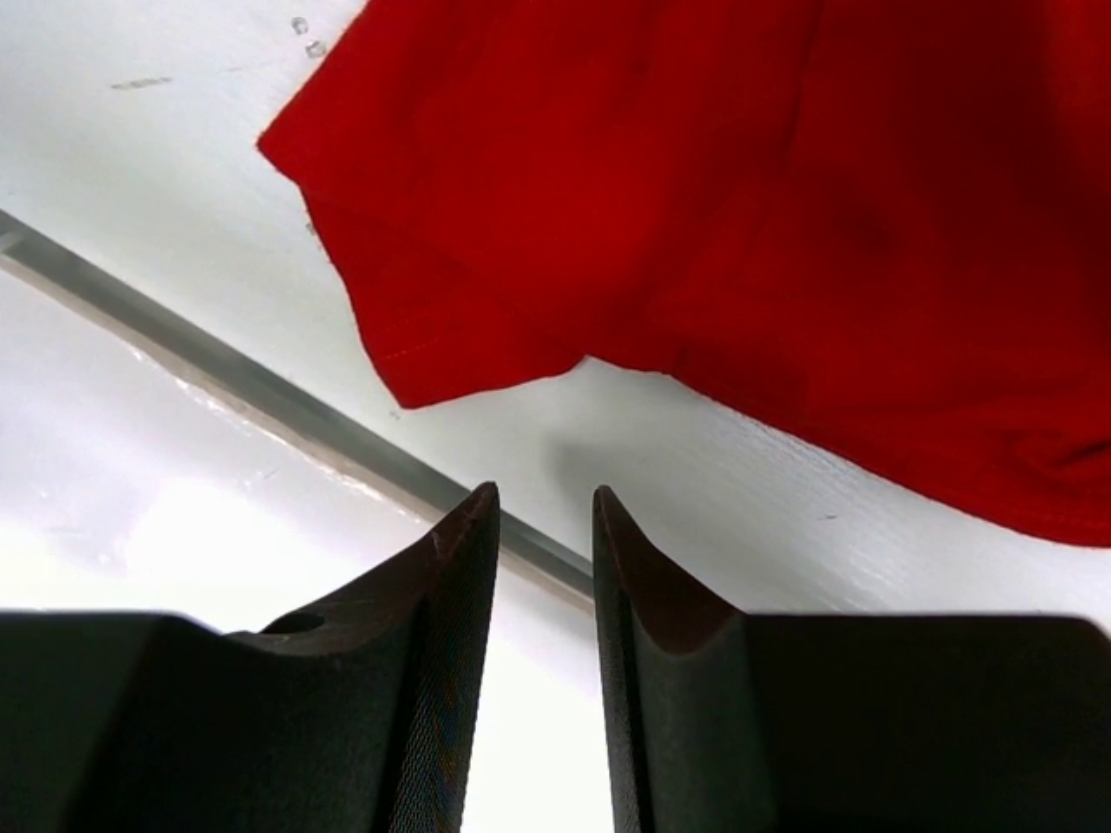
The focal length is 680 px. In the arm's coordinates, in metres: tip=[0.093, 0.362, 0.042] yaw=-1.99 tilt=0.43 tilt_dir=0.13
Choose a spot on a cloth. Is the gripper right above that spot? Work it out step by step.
Cloth: pixel (827, 212)
Spot straight below the gripper: (576, 432)
Error right in the image ≈ 0.051 m
Error up in the image ≈ 0.059 m
Image right, in the arm's axes = (cos(yaw), sin(yaw)) = (cos(-1.99), sin(-1.99)) = (-0.407, -0.913)
Image up, in the arm's axes = (-sin(yaw), cos(yaw)) = (0.913, -0.407)
Move = error right * image right + error up * image up = 0.051 * (-0.407, -0.913) + 0.059 * (0.913, -0.407) = (0.033, -0.071) m
New position = tip + move = (0.093, 0.362) + (0.033, -0.071) = (0.126, 0.291) m
Distance to move = sqrt(0.033^2 + (-0.071)^2) = 0.078 m
Lined up (within 0.02 m)? 0.078 >= 0.02, so no
